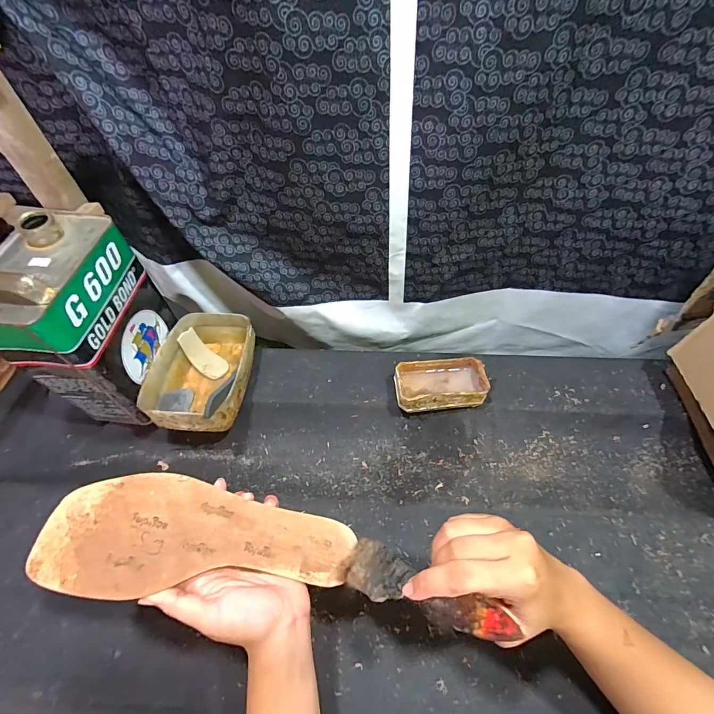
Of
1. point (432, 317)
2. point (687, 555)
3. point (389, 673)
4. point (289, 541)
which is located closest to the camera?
point (289, 541)

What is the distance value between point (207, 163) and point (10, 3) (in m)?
0.240

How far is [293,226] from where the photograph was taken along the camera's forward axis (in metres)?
0.621

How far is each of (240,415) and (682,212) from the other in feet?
2.452

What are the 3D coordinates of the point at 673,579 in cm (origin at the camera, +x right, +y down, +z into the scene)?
(34.0, 24.0, 39.8)

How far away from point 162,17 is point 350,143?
26.0cm

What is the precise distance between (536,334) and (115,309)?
78.8cm

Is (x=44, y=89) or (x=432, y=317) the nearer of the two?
(x=44, y=89)

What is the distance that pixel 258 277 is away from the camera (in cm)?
69.2

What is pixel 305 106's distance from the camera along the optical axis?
47.0 centimetres

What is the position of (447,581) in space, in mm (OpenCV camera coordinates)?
(57, 142, 233)

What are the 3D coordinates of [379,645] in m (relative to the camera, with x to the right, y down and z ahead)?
(0.023, 0.295, 0.378)

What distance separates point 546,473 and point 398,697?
31.2cm

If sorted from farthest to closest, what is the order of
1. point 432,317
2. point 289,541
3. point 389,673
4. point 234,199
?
1. point 432,317
2. point 234,199
3. point 389,673
4. point 289,541

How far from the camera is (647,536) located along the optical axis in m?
0.425

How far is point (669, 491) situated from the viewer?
476mm

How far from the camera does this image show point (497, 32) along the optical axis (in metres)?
0.419

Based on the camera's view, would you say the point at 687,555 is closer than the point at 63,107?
Yes

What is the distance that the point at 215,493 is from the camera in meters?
0.314

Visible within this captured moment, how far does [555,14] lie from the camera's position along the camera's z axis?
41.1 cm

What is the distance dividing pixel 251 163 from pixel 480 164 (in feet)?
1.112

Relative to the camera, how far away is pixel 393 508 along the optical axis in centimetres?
45.7

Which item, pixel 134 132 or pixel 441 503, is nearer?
pixel 441 503
